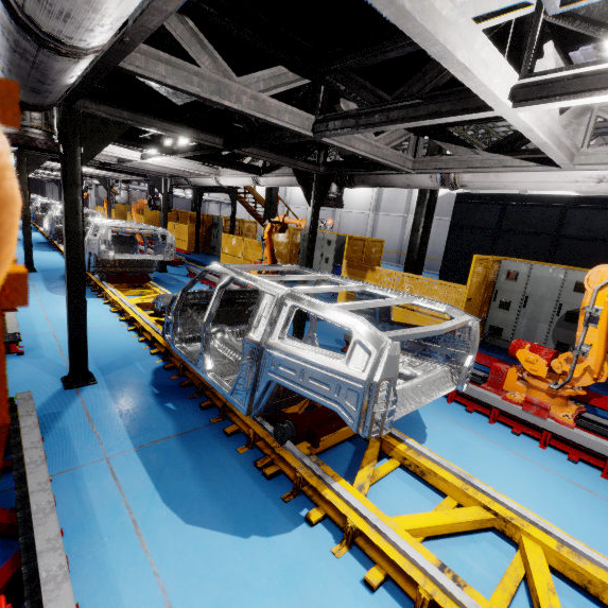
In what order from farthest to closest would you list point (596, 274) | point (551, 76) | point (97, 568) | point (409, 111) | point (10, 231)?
point (596, 274)
point (409, 111)
point (97, 568)
point (551, 76)
point (10, 231)

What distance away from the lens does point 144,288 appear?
9914mm

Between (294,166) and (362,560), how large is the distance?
5632 millimetres

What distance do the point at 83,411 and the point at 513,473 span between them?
5053mm

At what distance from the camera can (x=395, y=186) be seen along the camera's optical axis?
5568 mm

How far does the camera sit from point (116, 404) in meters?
4.27

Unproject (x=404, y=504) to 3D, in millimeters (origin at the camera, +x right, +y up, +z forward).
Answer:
(965, -1912, 3218)

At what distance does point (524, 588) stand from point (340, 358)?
2.26 m

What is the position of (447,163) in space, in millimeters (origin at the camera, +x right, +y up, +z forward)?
(1982, 1936, 4648)

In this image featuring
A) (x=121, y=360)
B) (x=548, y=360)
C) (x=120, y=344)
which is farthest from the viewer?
(x=120, y=344)

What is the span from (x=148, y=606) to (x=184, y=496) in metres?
0.89

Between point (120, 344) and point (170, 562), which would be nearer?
point (170, 562)

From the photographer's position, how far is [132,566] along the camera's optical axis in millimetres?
2407

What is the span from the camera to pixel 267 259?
8.95 m

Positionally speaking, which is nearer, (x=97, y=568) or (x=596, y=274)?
(x=97, y=568)

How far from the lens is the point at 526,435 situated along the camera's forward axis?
4.66 meters

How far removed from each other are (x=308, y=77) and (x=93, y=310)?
267 inches

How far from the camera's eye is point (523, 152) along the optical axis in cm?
392

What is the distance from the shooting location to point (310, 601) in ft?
7.56

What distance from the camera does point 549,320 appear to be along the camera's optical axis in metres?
7.85

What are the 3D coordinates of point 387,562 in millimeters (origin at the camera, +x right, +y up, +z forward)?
(634, -1949, 2544)

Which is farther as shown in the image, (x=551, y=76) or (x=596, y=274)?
(x=596, y=274)

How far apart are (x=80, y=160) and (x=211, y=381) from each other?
3.00 metres
